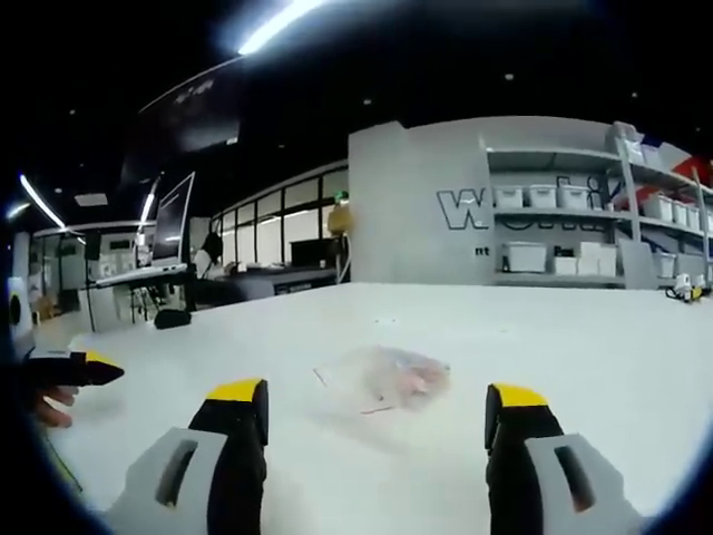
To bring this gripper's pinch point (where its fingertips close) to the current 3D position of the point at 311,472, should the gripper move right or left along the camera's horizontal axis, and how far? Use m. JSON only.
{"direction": "left", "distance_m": 0.047}

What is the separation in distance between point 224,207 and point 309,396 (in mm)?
5614

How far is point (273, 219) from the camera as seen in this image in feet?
14.106

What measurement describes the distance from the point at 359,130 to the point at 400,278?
6.606 ft

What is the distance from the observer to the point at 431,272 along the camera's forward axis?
2.603 meters

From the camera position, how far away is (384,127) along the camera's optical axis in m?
2.561

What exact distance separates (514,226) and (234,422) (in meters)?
2.658

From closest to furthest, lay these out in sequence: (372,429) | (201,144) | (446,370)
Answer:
(372,429) → (446,370) → (201,144)

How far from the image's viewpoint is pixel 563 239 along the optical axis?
187.0 centimetres

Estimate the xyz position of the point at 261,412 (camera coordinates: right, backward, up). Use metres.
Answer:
(-0.047, -0.083, -0.059)

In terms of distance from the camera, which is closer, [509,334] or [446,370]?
[446,370]

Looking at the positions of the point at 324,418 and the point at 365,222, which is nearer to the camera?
the point at 324,418

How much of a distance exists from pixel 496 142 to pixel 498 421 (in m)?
2.923

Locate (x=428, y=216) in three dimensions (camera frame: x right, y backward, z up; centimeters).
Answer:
(65.6, -255.2, 68.6)

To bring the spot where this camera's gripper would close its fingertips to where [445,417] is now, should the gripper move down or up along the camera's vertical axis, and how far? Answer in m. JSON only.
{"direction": "down", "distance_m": 0.057}

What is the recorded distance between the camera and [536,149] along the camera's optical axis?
4.788 ft

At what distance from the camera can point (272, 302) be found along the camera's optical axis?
2.279 feet

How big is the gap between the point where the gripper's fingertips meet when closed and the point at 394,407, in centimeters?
7.9

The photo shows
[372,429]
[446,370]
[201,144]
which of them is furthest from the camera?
[201,144]

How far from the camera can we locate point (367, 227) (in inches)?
110.53

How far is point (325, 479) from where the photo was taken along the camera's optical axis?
0.101m

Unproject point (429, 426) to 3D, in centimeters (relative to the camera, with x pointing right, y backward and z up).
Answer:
(4.5, -15.1, -11.3)

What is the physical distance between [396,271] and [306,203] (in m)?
2.205

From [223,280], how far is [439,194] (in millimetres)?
2491

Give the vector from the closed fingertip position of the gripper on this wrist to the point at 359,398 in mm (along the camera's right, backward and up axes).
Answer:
(-21, -71, -55)

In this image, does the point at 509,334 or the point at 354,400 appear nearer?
the point at 354,400

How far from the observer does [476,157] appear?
7.313ft
